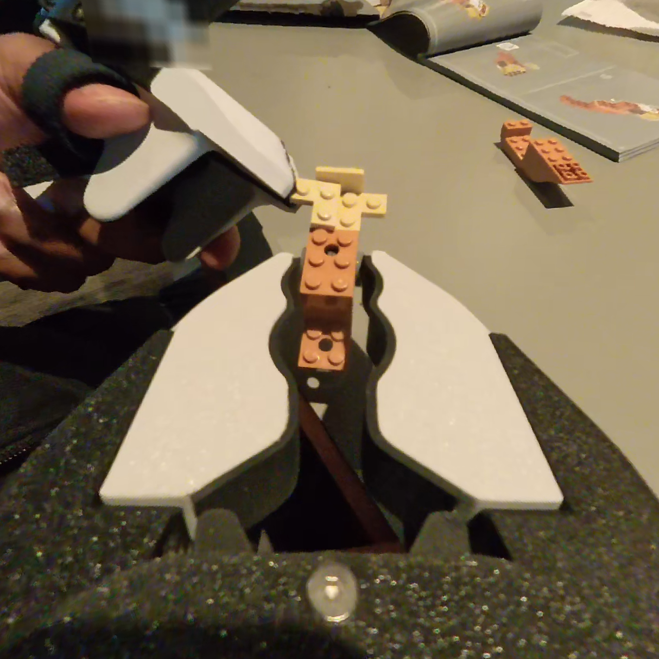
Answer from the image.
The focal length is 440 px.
| 3D dist the spot at [302, 310] to the spot at [169, 249] | 7.6 centimeters |
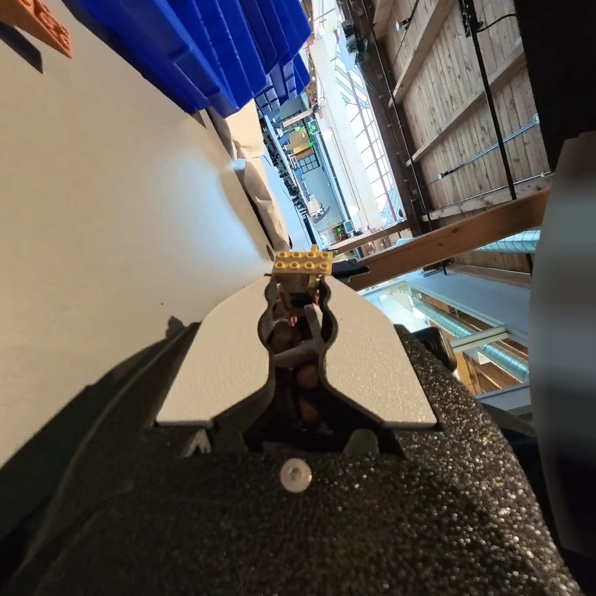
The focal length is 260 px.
| 3D dist the spot at [101, 334] to the spot at [165, 54] | 25.9 centimeters |
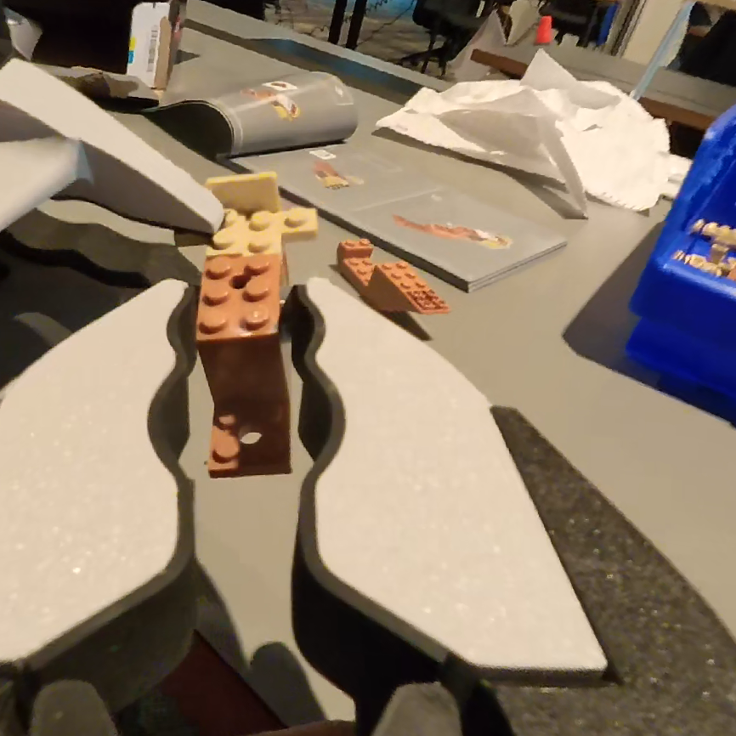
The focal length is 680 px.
| 3D dist the spot at [501, 657] to the spot at [217, 78] | 66.1 centimeters |
